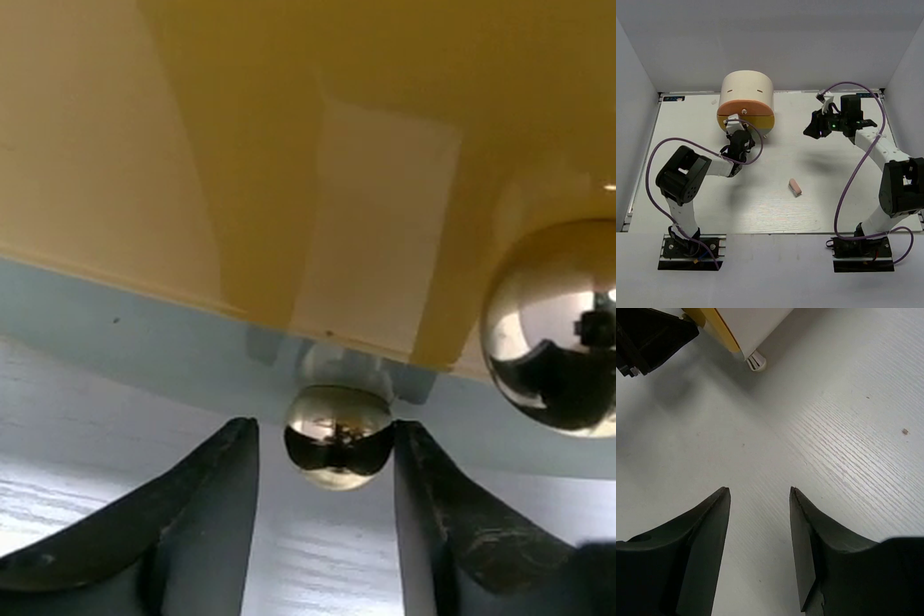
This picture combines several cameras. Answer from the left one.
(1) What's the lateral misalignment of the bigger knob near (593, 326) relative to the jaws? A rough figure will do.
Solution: 0.03 meters to the right
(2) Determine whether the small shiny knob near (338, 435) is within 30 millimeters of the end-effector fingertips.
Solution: yes
